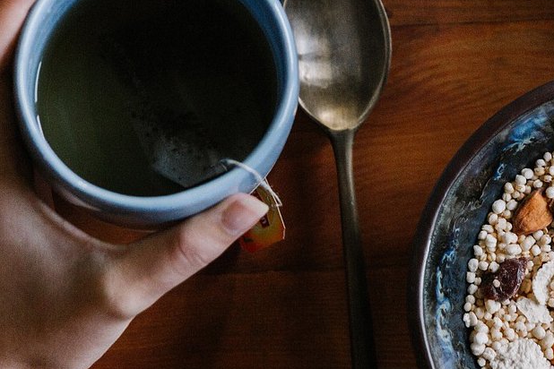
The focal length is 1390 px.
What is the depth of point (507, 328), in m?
0.471
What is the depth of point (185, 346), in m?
0.488
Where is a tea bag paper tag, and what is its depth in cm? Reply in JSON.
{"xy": [266, 222], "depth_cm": 47.1}
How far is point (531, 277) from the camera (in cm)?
47.4
